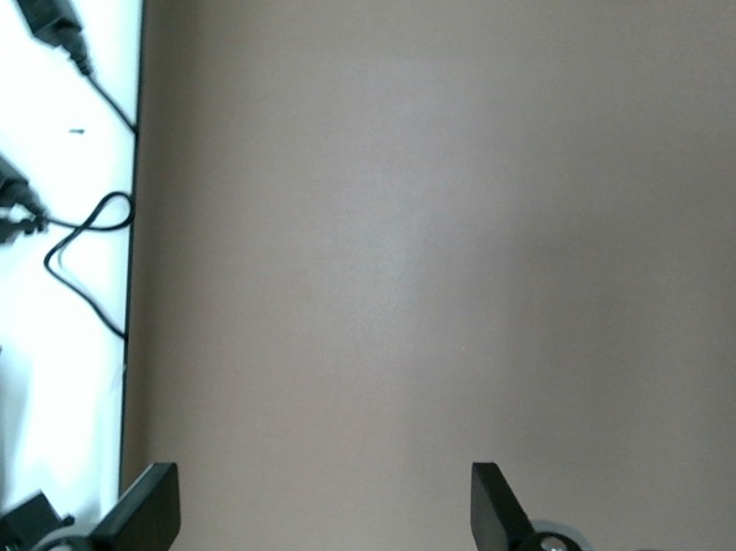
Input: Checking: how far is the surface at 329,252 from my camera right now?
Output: Roughly 48.4 centimeters.
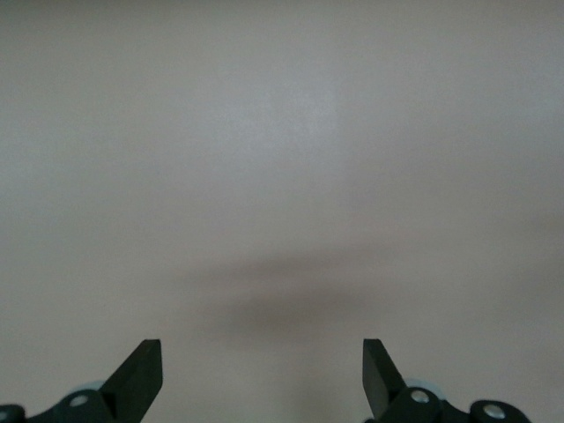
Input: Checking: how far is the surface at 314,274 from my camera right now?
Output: Roughly 60.4 centimeters.
